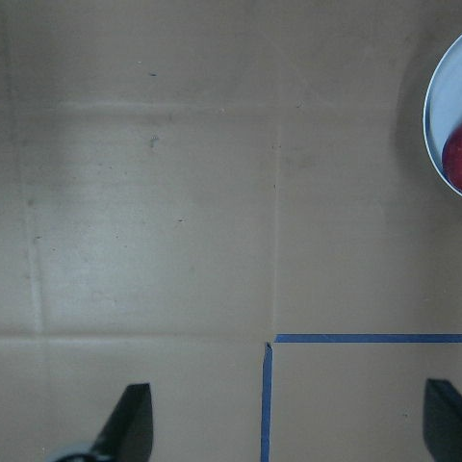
[request] Tell me how far into the scene the plate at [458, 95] sits, measured from the camera.
[reply] ~42.4 cm.
[request] What lateral offset do the fingertips have to make up to be aligned with the plate?
[reply] 18.1 cm to the right.
[request] In image space from the wrist cam, does the gripper go up or down toward the plate?
[reply] Up.
